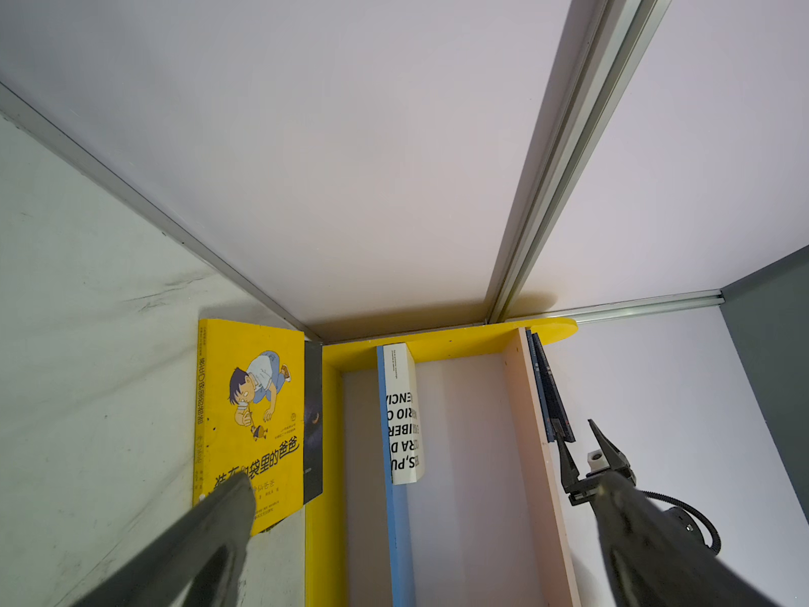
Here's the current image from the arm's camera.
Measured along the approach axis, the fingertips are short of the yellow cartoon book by 23.2 cm.
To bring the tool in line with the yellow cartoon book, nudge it left.
